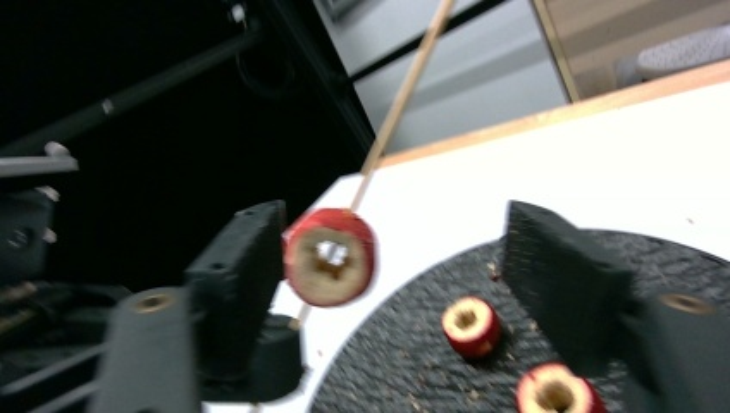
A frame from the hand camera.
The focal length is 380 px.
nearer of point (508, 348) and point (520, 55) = point (508, 348)
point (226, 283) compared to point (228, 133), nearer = point (226, 283)
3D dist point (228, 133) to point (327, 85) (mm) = 410
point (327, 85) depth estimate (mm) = 1404
